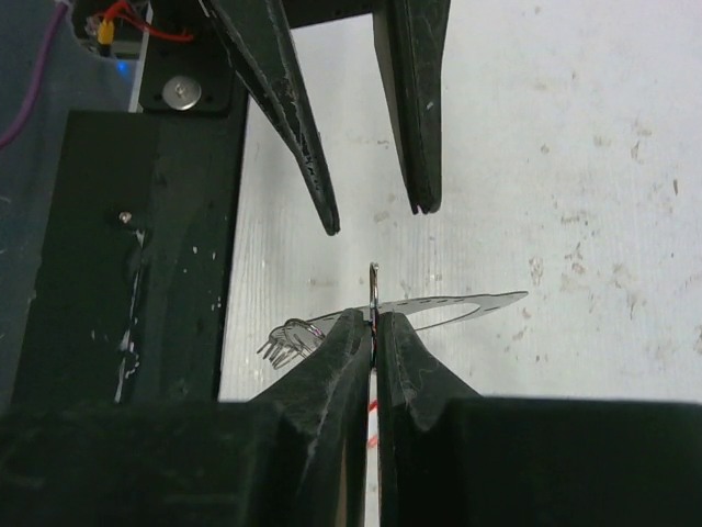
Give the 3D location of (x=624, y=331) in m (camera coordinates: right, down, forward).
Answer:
(0.202, 0.050, 0.337)

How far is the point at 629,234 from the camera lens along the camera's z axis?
1.164 ft

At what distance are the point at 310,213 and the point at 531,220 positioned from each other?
16.9 cm

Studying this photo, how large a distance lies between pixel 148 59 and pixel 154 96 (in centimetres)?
3.4

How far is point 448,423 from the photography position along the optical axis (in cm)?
3.8

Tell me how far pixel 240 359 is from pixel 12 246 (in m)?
0.188

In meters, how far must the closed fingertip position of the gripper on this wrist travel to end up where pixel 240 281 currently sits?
0.220

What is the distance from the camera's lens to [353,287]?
1.144 feet

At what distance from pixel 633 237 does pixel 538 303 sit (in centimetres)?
9.6

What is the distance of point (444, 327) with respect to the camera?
34.0 centimetres

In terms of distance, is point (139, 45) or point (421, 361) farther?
point (139, 45)

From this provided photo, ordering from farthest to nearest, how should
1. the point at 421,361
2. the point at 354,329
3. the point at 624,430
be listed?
the point at 354,329 → the point at 421,361 → the point at 624,430

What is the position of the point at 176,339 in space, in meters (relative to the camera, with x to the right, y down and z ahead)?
(-0.122, 0.053, 0.341)

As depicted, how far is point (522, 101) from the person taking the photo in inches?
15.15

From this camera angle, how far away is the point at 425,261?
352mm

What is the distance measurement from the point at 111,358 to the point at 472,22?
0.390 m

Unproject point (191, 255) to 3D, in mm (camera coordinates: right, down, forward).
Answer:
(-116, -6, 356)

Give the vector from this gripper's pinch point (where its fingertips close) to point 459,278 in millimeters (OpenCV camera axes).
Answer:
(73, -7, 199)

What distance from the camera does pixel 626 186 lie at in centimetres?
36.5

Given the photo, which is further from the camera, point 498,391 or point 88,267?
point 88,267

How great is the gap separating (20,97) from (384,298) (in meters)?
0.327

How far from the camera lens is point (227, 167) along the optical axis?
373 millimetres

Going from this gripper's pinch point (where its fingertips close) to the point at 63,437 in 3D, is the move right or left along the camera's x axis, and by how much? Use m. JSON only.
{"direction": "left", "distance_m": 0.027}

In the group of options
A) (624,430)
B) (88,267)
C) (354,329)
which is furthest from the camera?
(88,267)

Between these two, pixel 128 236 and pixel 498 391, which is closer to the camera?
pixel 498 391

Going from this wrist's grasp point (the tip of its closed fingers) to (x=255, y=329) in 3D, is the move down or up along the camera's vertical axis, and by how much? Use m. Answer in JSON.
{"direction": "down", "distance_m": 0.029}

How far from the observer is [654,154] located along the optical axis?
37.1cm
